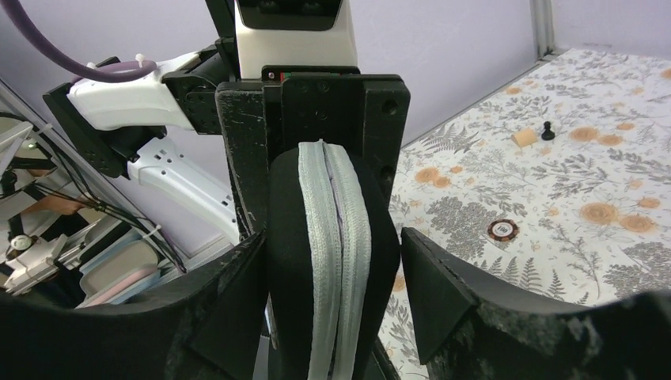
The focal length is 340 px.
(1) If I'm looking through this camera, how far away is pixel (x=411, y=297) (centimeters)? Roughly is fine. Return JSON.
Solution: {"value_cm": 13}
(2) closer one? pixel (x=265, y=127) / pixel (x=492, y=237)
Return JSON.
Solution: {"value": "pixel (x=265, y=127)"}
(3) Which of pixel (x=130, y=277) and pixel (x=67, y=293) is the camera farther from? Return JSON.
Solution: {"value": "pixel (x=67, y=293)"}
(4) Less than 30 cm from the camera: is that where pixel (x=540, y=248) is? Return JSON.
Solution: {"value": false}
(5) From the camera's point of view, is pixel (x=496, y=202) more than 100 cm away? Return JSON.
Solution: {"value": false}
